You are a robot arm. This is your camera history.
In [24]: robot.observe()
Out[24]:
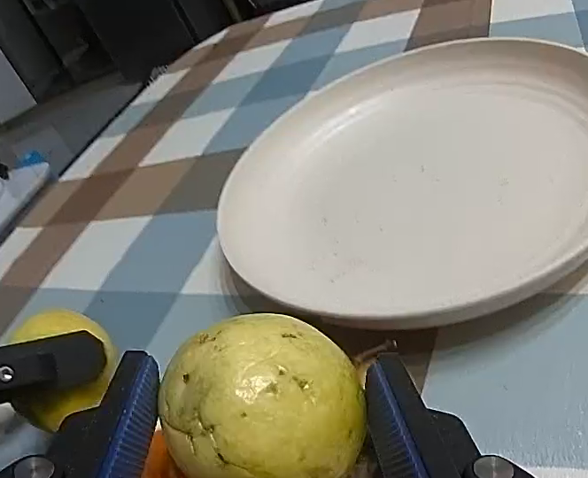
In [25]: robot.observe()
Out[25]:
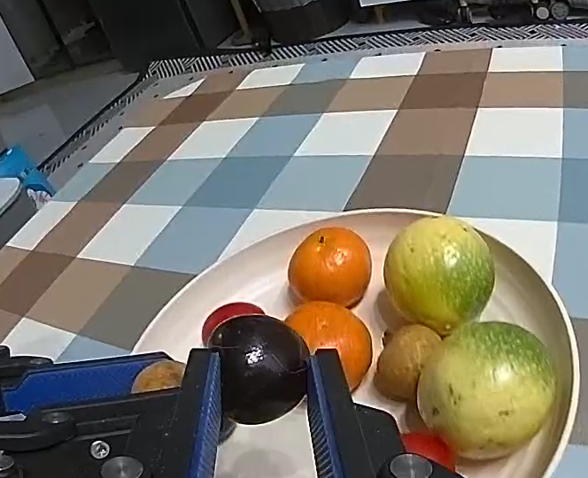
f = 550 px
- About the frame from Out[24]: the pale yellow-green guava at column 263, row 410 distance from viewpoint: 11 cm
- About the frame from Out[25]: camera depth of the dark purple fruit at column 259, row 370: 13 cm
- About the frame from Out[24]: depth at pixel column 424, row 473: 8 cm
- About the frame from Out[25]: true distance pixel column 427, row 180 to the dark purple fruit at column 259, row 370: 26 cm
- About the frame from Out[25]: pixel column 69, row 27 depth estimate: 311 cm
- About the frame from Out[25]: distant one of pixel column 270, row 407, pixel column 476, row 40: pixel column 476, row 40
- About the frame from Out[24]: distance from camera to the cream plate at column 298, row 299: 21 cm
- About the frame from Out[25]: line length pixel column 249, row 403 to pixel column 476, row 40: 179 cm
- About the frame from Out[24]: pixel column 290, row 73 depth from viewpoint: 46 cm
